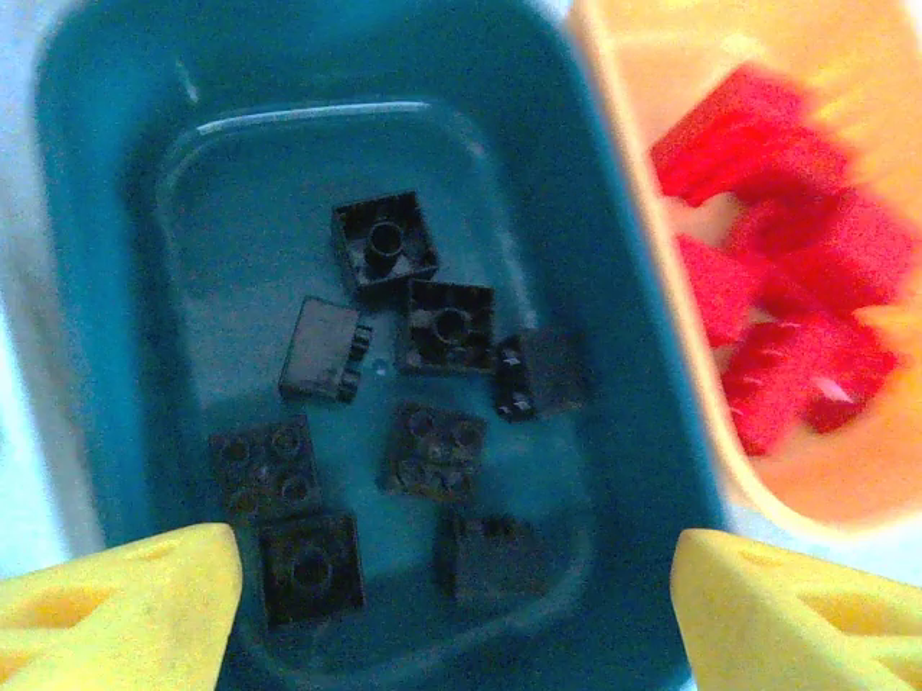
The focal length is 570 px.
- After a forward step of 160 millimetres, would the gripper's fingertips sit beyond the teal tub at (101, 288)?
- yes
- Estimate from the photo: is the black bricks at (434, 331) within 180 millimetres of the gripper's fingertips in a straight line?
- yes
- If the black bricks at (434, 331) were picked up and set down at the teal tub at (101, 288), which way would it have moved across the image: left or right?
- left
